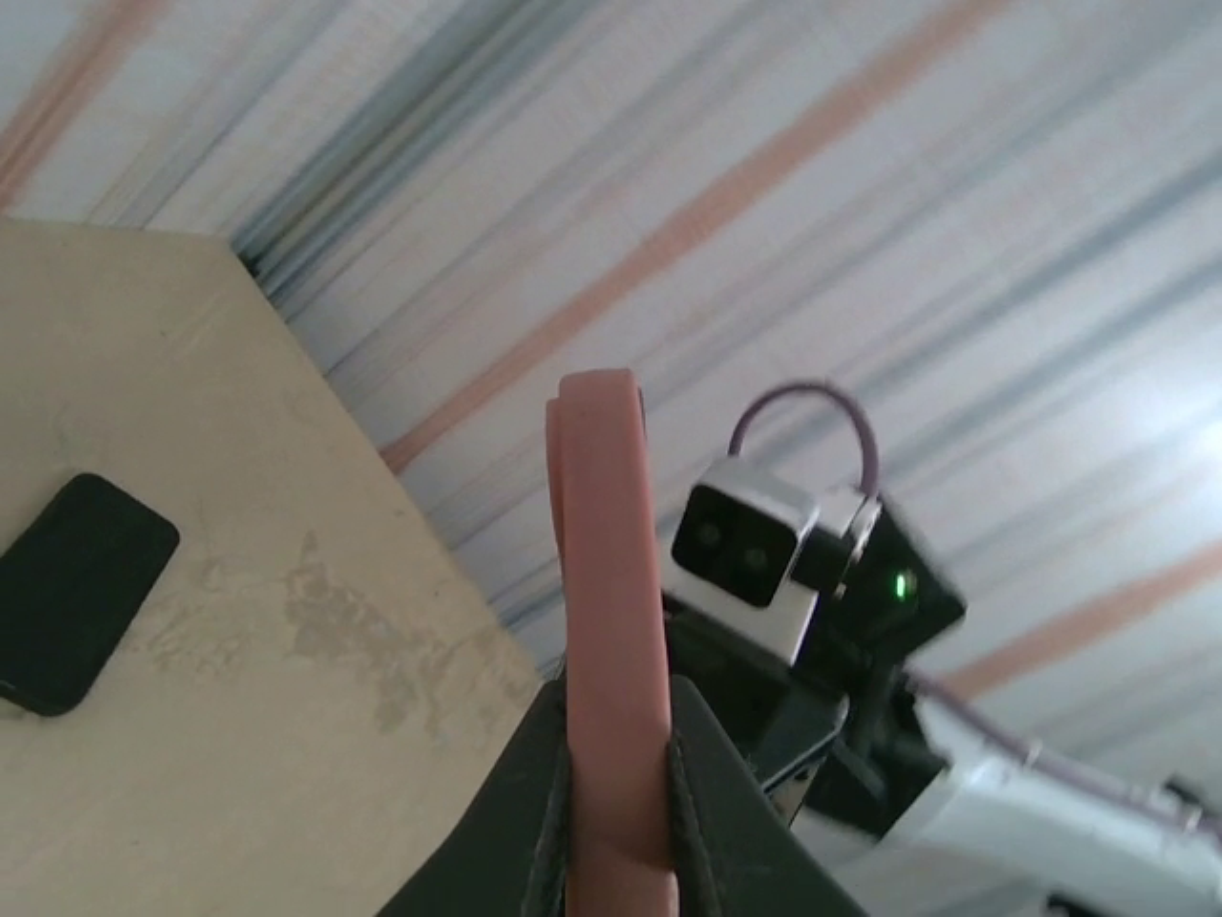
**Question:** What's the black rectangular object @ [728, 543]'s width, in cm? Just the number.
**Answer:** 4.1

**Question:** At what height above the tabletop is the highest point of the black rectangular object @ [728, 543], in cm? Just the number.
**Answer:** 36.8

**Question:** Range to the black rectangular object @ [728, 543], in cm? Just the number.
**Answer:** 26.1

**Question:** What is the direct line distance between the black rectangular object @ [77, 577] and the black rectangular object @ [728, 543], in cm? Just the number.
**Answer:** 38.3

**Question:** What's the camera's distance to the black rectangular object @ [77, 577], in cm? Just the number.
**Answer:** 42.2

